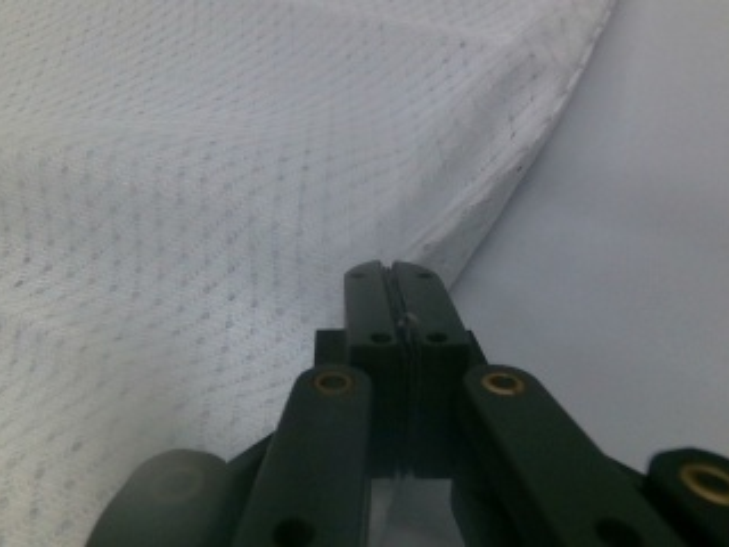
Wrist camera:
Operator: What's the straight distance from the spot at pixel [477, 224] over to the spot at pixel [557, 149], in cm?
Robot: 4.4
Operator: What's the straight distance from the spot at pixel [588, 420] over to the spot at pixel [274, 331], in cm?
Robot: 7.1
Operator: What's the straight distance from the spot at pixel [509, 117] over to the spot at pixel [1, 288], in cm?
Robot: 14.4
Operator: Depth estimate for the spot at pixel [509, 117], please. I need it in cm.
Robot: 14.0
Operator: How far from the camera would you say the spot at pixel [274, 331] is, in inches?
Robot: 4.3
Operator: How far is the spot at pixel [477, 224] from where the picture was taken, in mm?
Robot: 118
